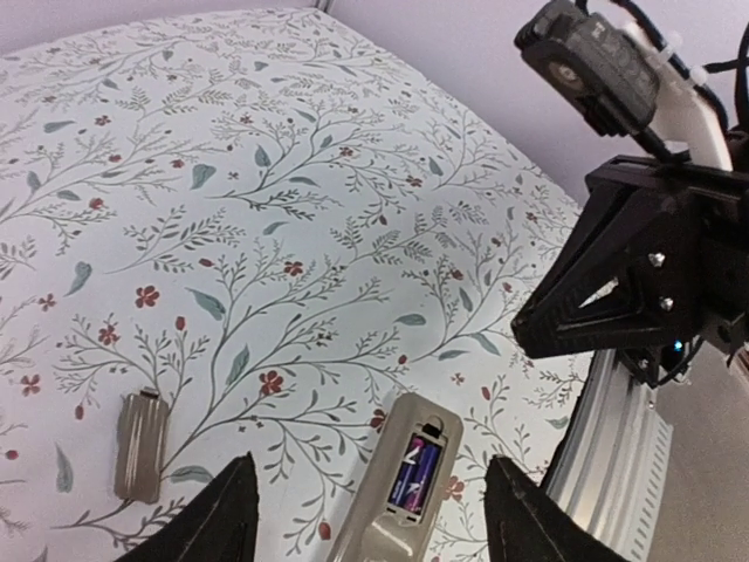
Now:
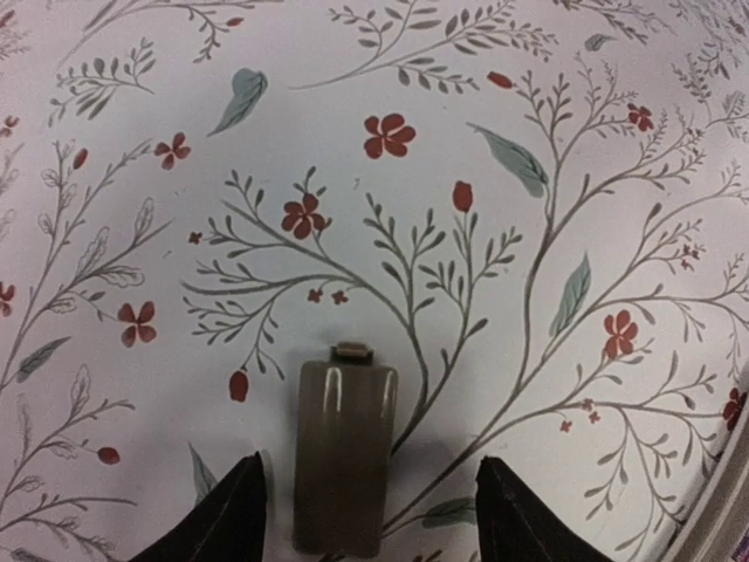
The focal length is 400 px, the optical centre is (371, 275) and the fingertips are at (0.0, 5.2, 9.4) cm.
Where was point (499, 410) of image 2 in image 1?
[201, 420]
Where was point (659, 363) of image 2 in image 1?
[302, 396]
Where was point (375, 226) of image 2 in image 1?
[139, 339]
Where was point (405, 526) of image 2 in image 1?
[161, 482]
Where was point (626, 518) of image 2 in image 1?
[302, 485]
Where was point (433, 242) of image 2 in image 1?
[165, 345]
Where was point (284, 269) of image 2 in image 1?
[99, 359]
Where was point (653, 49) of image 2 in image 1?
[317, 222]
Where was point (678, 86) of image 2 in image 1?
[331, 241]
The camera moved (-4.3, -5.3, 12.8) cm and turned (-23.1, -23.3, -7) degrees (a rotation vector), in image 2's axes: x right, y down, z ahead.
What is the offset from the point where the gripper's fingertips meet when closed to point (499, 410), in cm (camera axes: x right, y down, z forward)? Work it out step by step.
Match in image 1: (201, 420)
Lens distortion: too large to triangulate
Depth by eye ≈ 10.3 cm
Right of the camera ≈ 3.6 cm
Down from the camera ≈ 3.7 cm
Offset = (right, down, depth) − fingertips = (3.6, 3.7, 10.3) − (0.0, 5.2, 9.4) = (3.6, -1.5, 0.9) cm
Would closing now pinch that exact spot? maybe
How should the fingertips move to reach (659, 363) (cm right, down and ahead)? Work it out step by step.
Match in image 1: (302, 396)
Lens distortion: too large to triangulate
Depth by eye ≈ 10.8 cm
Right of the camera ≈ 9.7 cm
Down from the camera ≈ 3.0 cm
Offset = (right, down, depth) − fingertips = (9.7, 3.0, 10.8) − (0.0, 5.2, 9.4) = (9.7, -2.2, 1.4) cm
Would closing now pinch that exact spot? no
